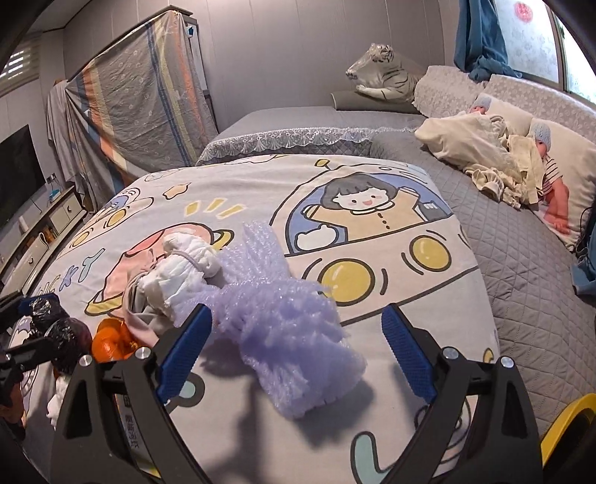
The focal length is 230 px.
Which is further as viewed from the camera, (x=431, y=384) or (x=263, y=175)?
(x=263, y=175)

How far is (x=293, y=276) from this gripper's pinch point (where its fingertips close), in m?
0.06

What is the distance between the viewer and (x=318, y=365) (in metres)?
0.09

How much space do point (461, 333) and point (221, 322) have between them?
16.6 cm

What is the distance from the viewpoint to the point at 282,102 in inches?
70.55

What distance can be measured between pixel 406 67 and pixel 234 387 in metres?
2.17

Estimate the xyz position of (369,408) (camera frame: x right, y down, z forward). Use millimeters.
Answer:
(42, 98, 103)

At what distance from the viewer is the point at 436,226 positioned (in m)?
0.22

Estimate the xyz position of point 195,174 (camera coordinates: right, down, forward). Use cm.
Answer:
(-20.2, -13.4, 40.6)

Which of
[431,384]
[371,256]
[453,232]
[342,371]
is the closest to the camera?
[431,384]

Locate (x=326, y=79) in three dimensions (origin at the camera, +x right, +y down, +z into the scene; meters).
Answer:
(0.252, -1.419, 1.625)

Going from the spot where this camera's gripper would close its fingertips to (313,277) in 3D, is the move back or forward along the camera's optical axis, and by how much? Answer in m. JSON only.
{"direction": "forward", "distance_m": 0.059}

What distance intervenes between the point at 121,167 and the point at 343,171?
7.243 feet

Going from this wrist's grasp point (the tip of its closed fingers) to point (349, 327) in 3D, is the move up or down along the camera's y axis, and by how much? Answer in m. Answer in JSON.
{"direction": "down", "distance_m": 0.023}

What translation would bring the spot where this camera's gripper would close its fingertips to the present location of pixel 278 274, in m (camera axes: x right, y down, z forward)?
(-0.015, -0.013, 0.035)

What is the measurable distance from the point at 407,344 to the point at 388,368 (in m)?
0.06

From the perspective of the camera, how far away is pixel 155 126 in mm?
1409

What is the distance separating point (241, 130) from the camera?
124.6 centimetres

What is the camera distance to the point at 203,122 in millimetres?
1523

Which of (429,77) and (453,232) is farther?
(429,77)

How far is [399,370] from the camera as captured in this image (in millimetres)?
119

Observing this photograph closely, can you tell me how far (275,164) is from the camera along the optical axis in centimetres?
38.2

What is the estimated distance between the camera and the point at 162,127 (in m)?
1.42

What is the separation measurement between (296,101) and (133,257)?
6.606 ft

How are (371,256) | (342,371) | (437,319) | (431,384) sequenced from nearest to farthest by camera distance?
(431,384) → (342,371) → (437,319) → (371,256)

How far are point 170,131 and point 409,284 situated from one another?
1.92 metres

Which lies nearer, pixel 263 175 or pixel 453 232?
pixel 453 232
